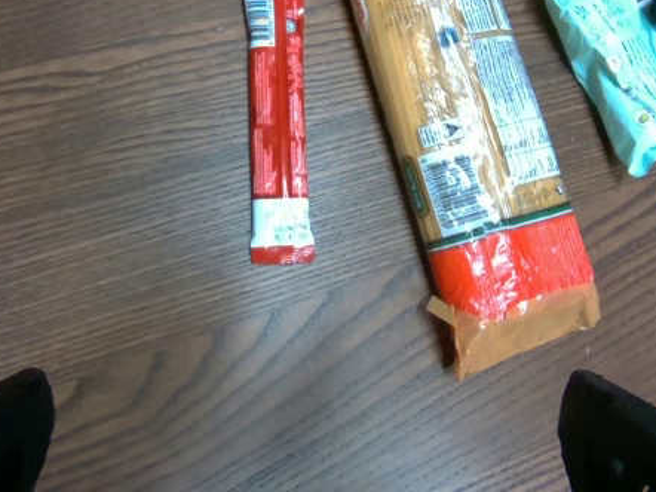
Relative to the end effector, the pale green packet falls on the right.
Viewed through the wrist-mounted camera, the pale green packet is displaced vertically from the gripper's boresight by 2.9 centimetres up.
